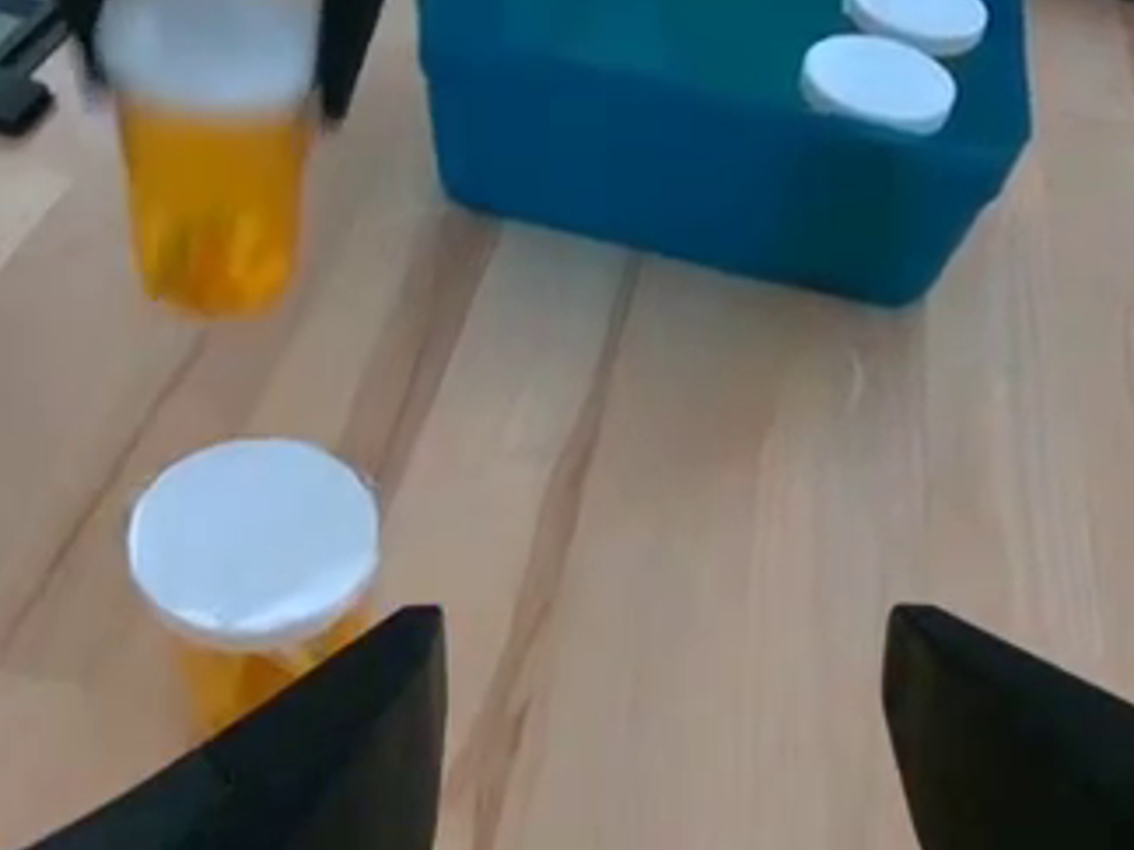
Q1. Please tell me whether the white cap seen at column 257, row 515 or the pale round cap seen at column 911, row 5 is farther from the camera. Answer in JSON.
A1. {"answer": "pale round cap"}

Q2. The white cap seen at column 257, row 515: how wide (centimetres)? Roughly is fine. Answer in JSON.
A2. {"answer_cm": 4}

